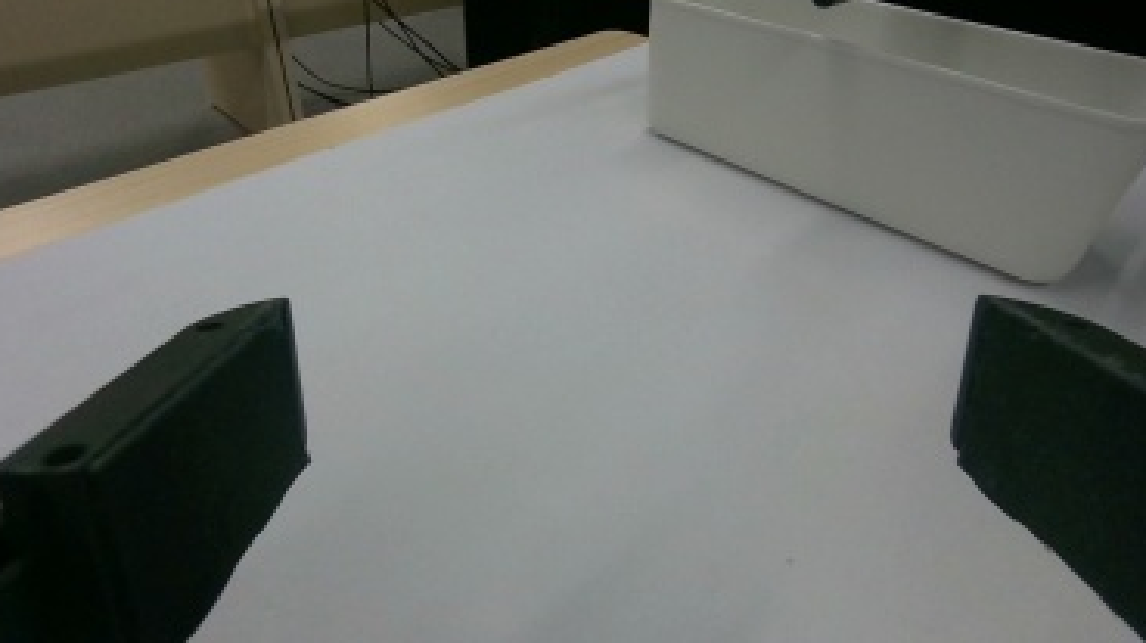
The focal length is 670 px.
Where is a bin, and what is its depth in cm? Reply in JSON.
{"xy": [911, 132], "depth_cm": 33.8}
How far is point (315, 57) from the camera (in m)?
2.10
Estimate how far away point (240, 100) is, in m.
1.85
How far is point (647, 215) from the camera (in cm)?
38.2
